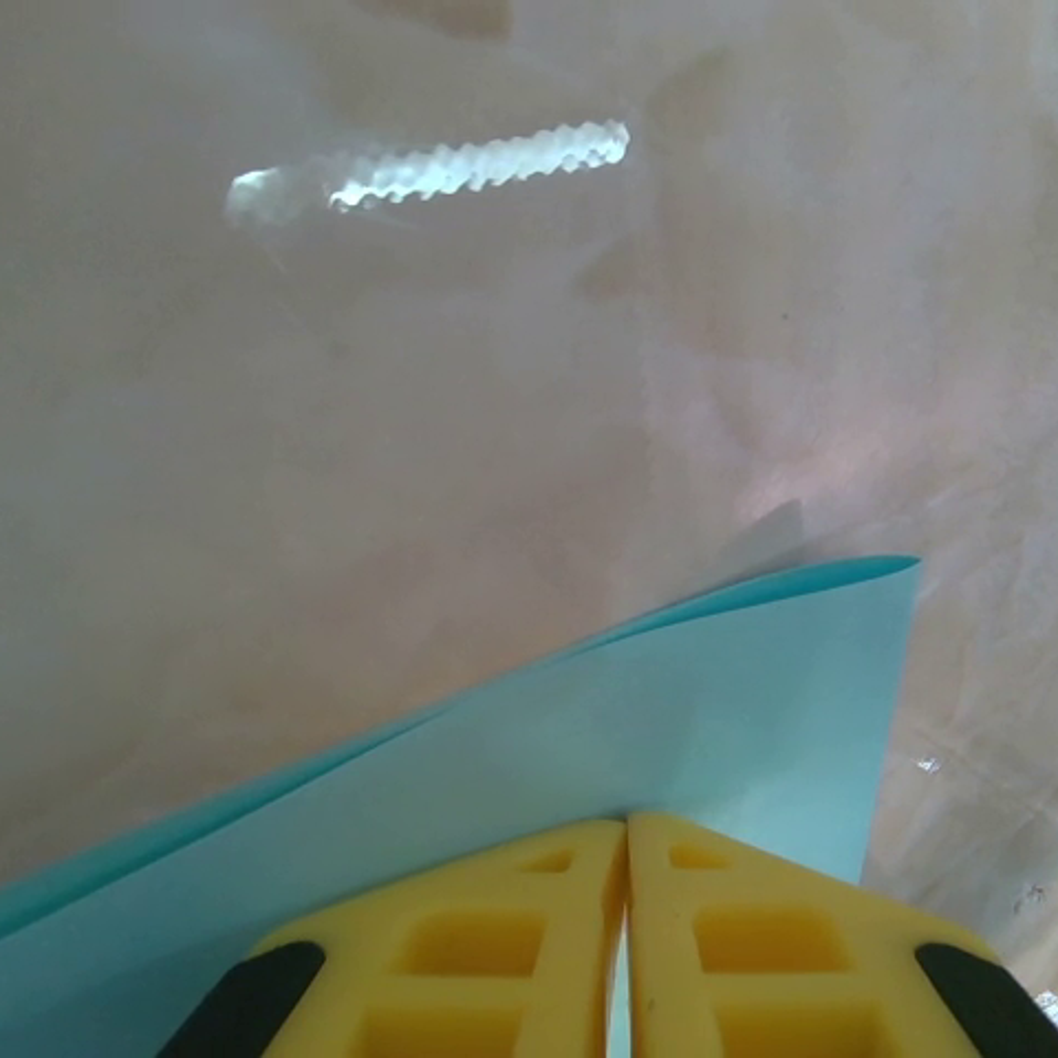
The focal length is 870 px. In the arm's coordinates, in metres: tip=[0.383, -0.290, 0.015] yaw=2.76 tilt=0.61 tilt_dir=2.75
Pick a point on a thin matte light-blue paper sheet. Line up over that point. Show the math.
Thin matte light-blue paper sheet: pixel (735, 710)
Spot straight below the gripper: (617, 853)
Error right in the picture ≈ 0.013 m
Error up in the picture ≈ 0.015 m
Picture right, in the arm's axes = (cos(yaw), sin(yaw)) = (cos(2.76), sin(2.76)) = (-0.928, 0.372)
Picture up, in the arm's axes = (-sin(yaw), cos(yaw)) = (-0.372, -0.928)
Move = error right · picture right + error up · picture up = 0.013 · (-0.928, 0.372) + 0.015 · (-0.372, -0.928) = (-0.018, -0.009) m
Target = tip + move = (0.383, -0.290) + (-0.018, -0.009) = (0.365, -0.299) m
Distance to move = √((-0.018)² + (-0.009)²) = 0.02012 m
Lined up before the move (within 0.02 m)? 0.02012 ≥ 0.02, so no
